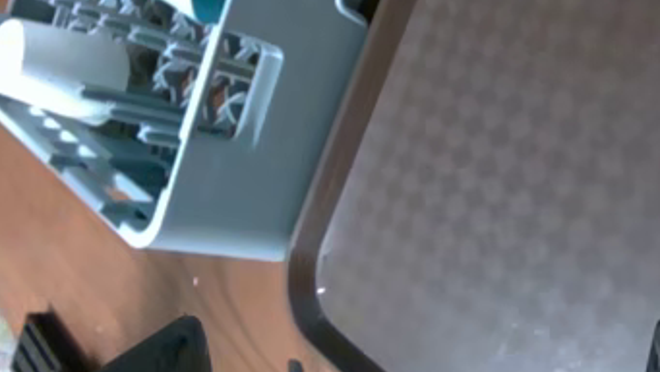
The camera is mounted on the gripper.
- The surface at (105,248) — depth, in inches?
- around 25 in
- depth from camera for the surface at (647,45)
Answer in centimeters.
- around 27 cm
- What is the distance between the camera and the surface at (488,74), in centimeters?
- around 33 cm
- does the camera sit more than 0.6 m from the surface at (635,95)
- no
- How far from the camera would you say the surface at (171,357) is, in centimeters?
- around 10 cm
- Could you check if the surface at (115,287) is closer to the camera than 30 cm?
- no
